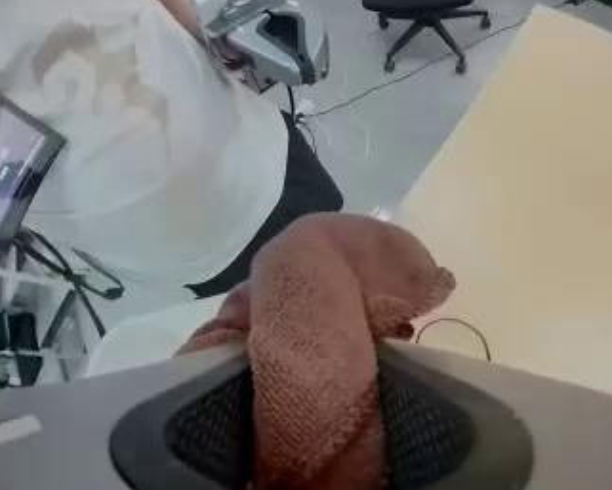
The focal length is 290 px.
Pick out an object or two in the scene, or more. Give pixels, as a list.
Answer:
- cloth (315, 376)

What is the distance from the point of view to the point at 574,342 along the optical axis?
1.024 ft

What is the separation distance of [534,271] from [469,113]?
0.288 meters

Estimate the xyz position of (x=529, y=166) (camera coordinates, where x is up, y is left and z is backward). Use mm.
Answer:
(116, -360, -378)

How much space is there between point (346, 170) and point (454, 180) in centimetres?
99.6

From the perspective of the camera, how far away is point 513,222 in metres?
0.379

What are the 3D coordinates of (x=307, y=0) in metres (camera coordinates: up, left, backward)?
(1.927, 0.008, -1.803)

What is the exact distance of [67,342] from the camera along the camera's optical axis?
2.146 meters

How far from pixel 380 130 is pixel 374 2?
0.614 metres

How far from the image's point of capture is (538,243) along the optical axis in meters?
0.358

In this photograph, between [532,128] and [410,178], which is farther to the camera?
[410,178]

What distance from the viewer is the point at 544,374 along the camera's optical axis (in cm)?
32.5

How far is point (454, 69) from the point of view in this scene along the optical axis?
122.1 cm

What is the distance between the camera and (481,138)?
1.368 ft

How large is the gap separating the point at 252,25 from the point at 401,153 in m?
1.185

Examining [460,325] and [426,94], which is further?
[426,94]

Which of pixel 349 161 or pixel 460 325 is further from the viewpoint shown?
pixel 349 161

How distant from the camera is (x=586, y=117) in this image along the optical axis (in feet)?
1.105
